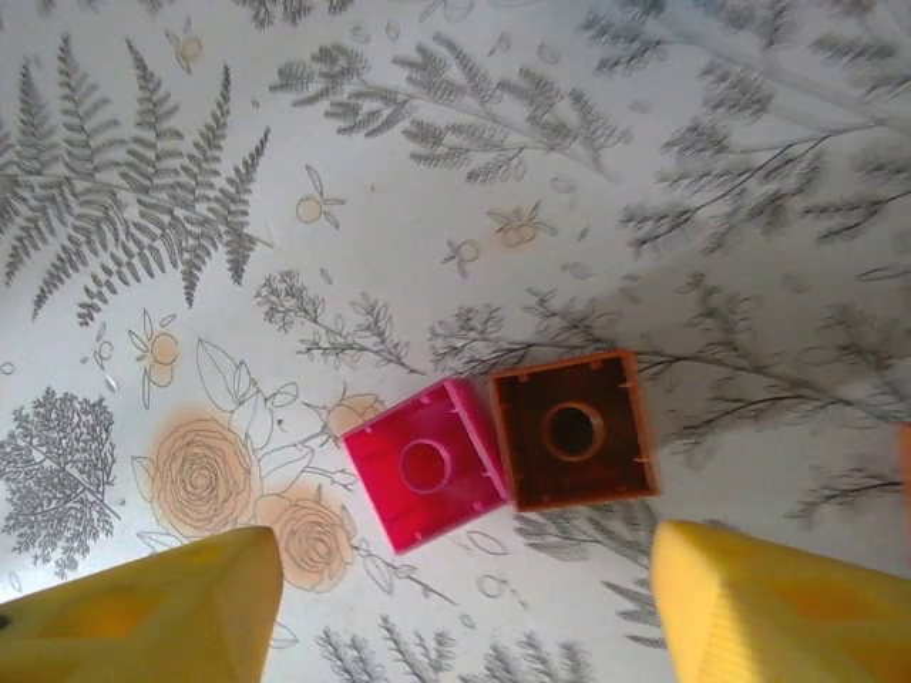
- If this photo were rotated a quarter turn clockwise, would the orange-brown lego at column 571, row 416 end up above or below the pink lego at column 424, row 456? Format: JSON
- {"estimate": "below"}
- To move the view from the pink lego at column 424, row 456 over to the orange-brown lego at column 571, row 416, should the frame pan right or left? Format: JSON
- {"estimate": "right"}
